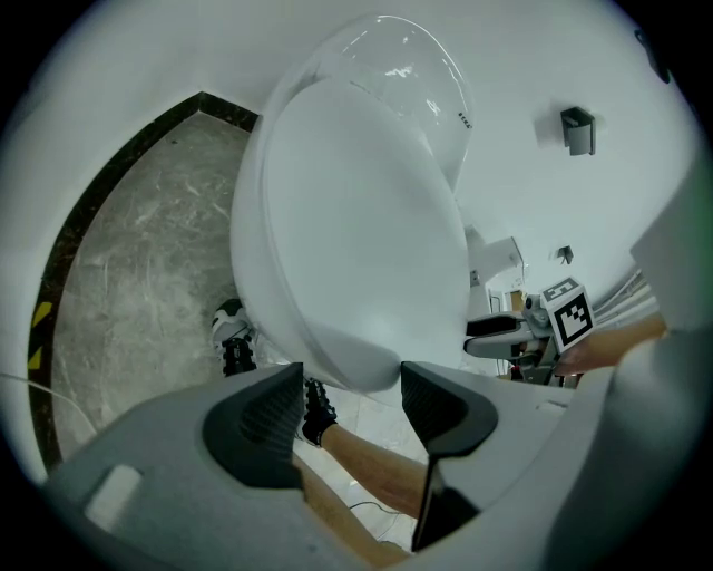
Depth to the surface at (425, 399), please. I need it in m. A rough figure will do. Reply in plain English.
0.06 m, roughly.
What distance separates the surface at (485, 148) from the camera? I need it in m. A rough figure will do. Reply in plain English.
0.47 m, roughly.
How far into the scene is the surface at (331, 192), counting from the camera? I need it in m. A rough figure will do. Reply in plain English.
The surface at (331, 192) sits about 0.10 m away.
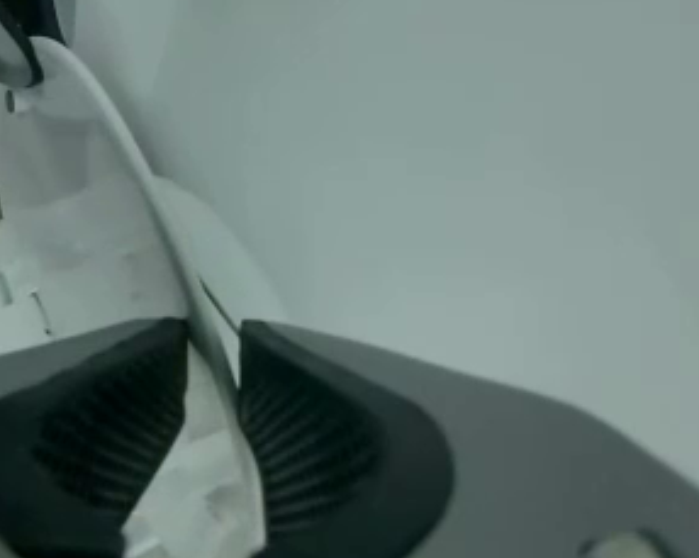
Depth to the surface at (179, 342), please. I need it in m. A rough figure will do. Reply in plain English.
0.11 m, roughly.
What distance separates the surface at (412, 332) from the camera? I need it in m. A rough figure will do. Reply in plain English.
0.52 m, roughly.
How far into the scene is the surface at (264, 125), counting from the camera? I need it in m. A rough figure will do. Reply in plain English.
The surface at (264, 125) sits about 0.57 m away.
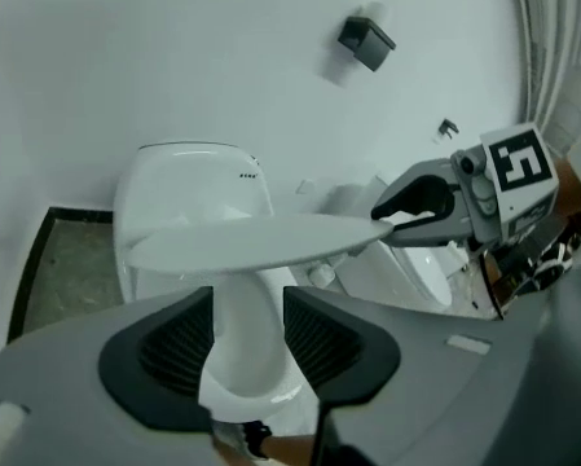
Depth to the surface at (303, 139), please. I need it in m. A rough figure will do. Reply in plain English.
0.79 m, roughly.
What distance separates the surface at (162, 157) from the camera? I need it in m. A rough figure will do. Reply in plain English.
0.32 m, roughly.
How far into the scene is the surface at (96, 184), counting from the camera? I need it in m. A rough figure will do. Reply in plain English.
The surface at (96, 184) sits about 0.52 m away.
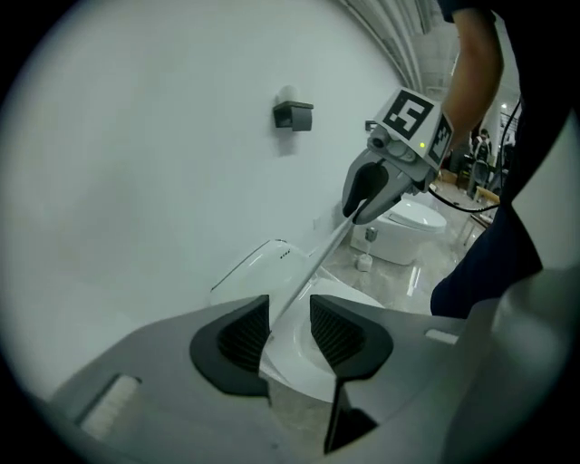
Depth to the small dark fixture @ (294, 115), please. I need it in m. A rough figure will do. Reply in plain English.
0.49 m, roughly.
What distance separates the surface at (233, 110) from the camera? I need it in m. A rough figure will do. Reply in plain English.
0.43 m, roughly.
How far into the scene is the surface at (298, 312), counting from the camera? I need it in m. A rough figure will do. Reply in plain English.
The surface at (298, 312) sits about 0.41 m away.
